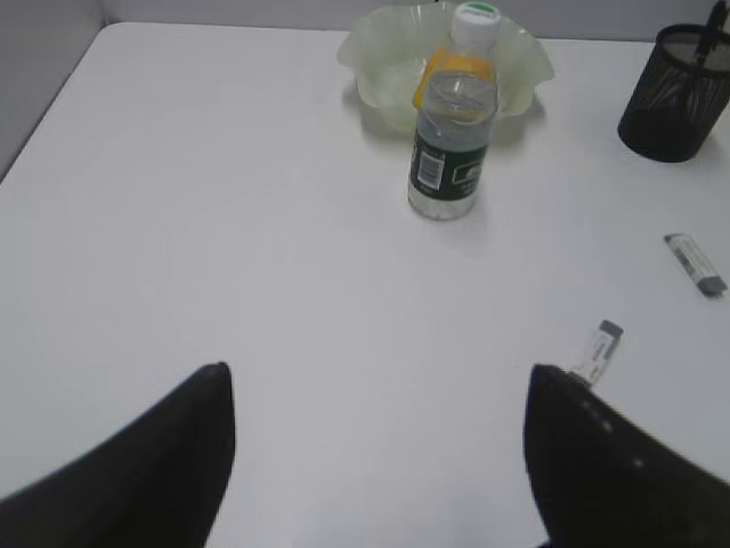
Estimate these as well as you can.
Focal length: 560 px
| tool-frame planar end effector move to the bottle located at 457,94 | Right 6.1 cm and up 3.9 cm. |
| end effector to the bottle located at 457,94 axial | 31.1 cm. |
